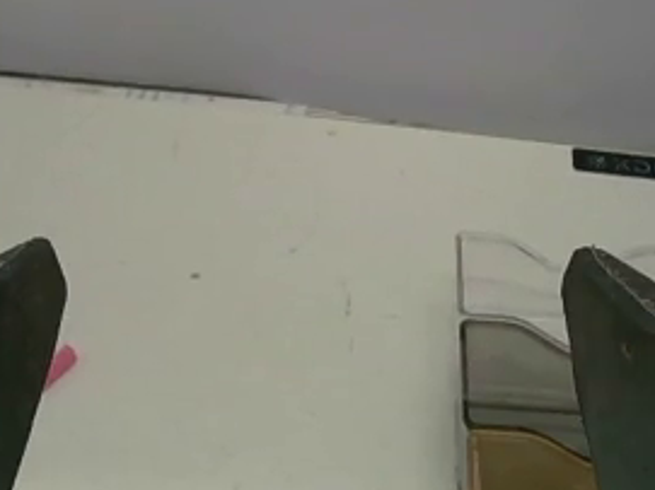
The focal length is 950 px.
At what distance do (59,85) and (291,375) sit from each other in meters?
0.42

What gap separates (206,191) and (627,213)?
334mm

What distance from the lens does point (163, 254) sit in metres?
0.70

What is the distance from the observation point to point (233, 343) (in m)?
0.64

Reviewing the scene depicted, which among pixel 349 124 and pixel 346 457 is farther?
pixel 349 124

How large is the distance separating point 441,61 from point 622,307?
2.422ft

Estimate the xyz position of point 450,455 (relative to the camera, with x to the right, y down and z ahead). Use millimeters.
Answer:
(73, 123, 571)

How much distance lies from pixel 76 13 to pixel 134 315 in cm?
34.9

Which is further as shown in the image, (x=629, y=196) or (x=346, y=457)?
(x=629, y=196)

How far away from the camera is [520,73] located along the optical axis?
0.83 m

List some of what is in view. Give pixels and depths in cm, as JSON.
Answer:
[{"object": "organiser", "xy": [545, 459], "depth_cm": 51.4}]

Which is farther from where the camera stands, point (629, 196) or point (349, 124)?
point (349, 124)

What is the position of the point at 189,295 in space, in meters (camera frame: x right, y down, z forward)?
(-0.096, 0.034, 0.671)

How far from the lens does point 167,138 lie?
2.672 ft

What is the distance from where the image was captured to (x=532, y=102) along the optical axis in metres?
0.85

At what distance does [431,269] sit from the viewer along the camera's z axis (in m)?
0.69

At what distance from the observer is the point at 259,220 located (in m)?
0.73

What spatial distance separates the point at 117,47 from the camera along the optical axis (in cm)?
88.1
